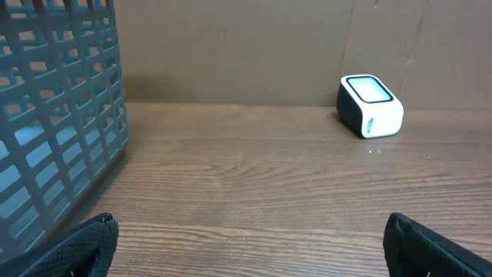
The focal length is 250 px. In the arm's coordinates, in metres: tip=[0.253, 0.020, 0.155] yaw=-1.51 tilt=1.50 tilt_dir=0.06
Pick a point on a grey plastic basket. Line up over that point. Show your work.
Grey plastic basket: pixel (54, 115)
Spot straight below the gripper: below the picture
Offset right in the picture ≈ -0.188 m
Offset up in the picture ≈ 0.154 m
Picture right, in the arm's axes = (cos(yaw), sin(yaw)) = (cos(-1.51), sin(-1.51)) = (0.061, -0.998)
Picture up, in the arm's axes = (-sin(yaw), cos(yaw)) = (0.998, 0.061)
Move = offset right · picture right + offset up · picture up = -0.188 · (0.061, -0.998) + 0.154 · (0.998, 0.061) = (0.142, 0.197) m
Goal = tip + move = (0.253, 0.020) + (0.142, 0.197) = (0.395, 0.217) m
Distance to move = √(0.142² + 0.197²) = 0.243 m
Lined up before moving (within 0.02 m)? 0.243 ≥ 0.02, so no
